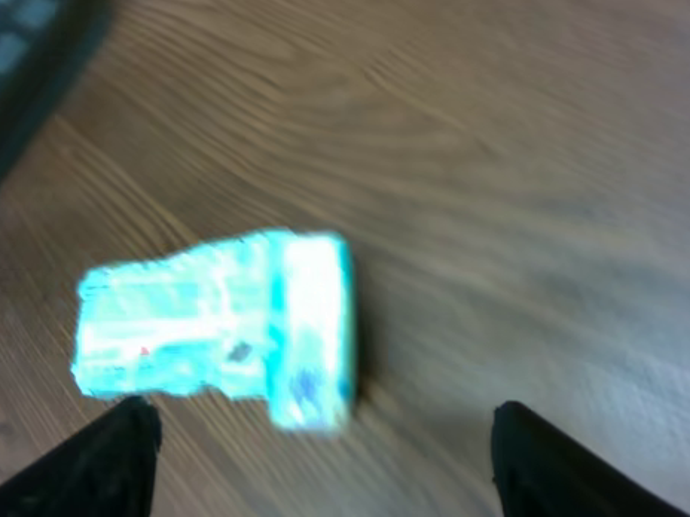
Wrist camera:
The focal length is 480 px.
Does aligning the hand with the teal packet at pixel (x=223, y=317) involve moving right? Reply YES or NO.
NO
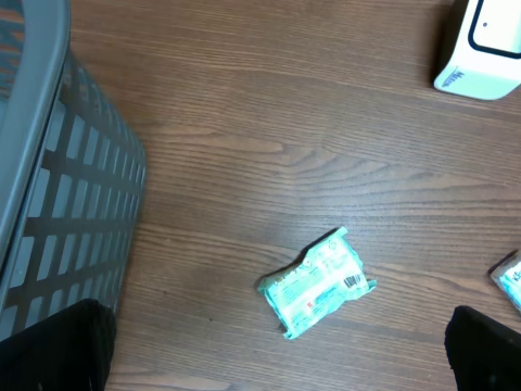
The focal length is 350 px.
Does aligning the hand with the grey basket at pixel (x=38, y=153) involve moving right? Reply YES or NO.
NO
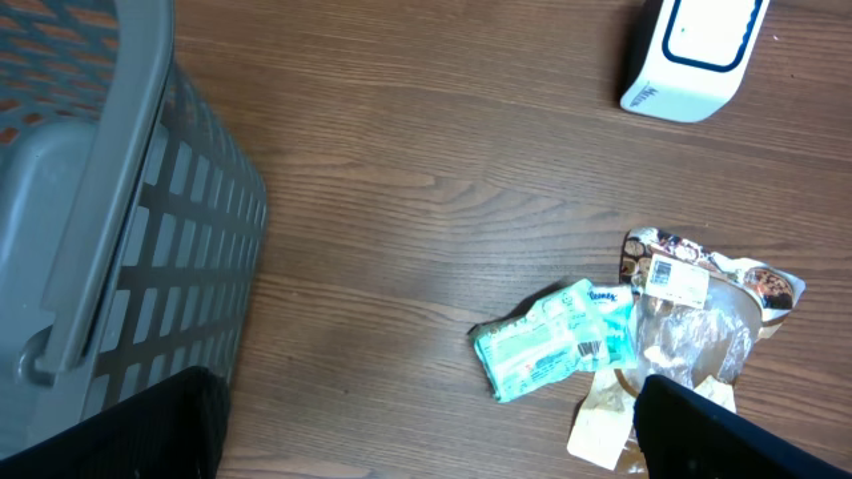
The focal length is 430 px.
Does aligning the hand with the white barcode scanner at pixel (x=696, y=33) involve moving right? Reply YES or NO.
YES
